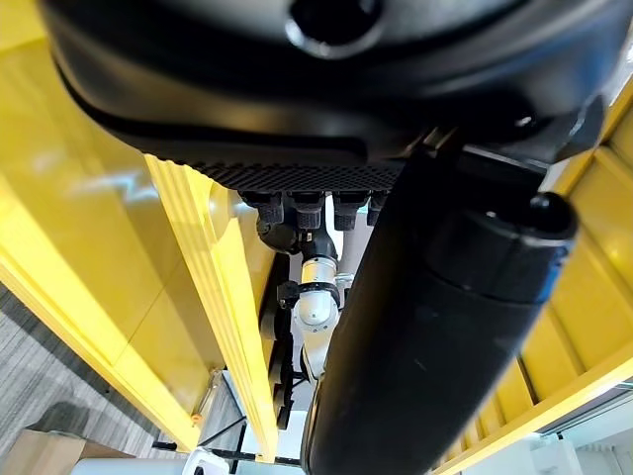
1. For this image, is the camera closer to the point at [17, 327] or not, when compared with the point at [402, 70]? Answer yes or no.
No
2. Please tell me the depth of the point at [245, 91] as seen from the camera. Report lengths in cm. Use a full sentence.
The distance between the lens and the point at [245, 91] is 6.3 cm.
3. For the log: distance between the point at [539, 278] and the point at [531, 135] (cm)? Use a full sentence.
The segment joining the point at [539, 278] and the point at [531, 135] has a length of 3.0 cm.
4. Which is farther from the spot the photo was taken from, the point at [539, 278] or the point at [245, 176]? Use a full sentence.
Of the point at [539, 278] and the point at [245, 176], the one farther from the camera is the point at [245, 176].
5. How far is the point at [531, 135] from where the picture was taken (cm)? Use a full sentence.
From the lens, the point at [531, 135] is about 6.3 cm away.
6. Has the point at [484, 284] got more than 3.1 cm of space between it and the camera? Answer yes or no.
Yes
